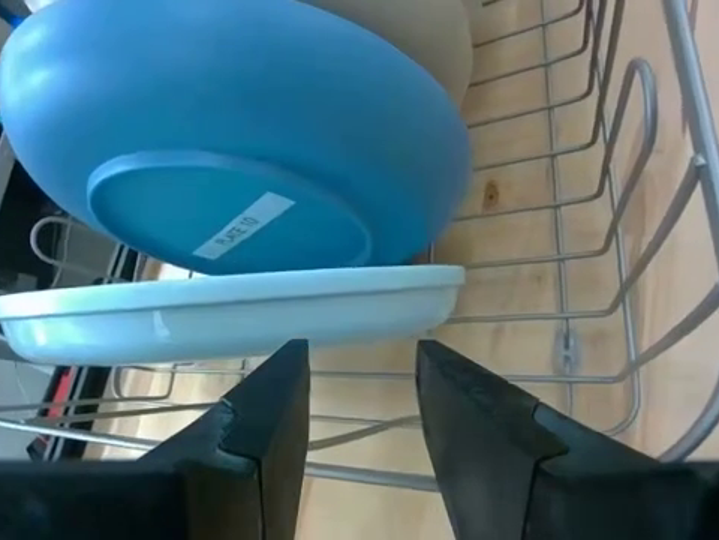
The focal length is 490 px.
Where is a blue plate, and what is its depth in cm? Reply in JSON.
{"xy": [223, 125], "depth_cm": 14.5}
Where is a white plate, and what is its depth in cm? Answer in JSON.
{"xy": [223, 315], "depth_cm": 12.8}
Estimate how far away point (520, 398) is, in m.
0.08
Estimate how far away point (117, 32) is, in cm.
13.4
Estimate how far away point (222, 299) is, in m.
0.12
